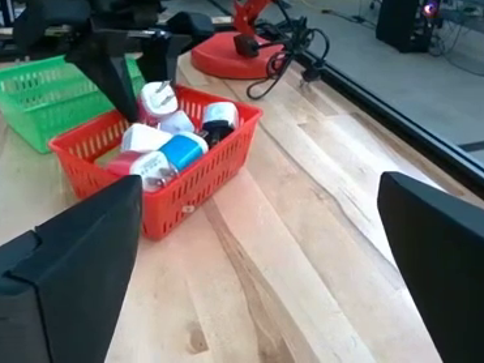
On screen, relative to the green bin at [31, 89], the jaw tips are lower.
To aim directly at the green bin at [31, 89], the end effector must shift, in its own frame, down.
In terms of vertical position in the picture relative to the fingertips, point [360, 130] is further up.
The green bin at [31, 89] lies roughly 43.6 cm from the fingertips.
